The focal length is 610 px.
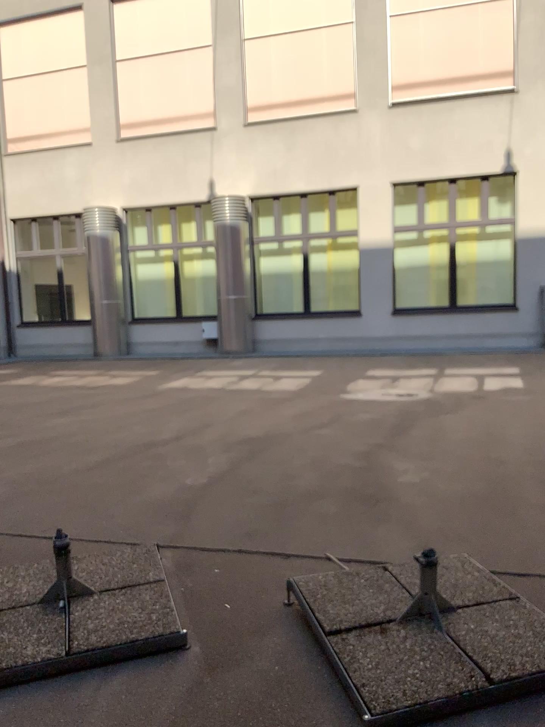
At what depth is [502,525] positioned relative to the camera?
334cm

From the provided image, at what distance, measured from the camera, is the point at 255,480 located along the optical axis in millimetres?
4387

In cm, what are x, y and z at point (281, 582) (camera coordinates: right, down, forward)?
(3, 99, 275)

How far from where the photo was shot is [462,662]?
2.03m

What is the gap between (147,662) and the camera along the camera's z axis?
2.25 metres

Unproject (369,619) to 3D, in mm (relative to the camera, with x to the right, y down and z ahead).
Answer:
(354, 956, 2275)

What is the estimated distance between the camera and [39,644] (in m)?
2.25

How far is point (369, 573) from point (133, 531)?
147 centimetres

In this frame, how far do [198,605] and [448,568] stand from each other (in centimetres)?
107

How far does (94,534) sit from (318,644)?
5.41 feet

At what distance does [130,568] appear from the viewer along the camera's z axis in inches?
108

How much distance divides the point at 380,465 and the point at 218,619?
2394mm

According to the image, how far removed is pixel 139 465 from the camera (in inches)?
189

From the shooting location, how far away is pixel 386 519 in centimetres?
347

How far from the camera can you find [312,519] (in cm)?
353

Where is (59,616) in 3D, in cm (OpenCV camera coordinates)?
(-83, 99, 239)
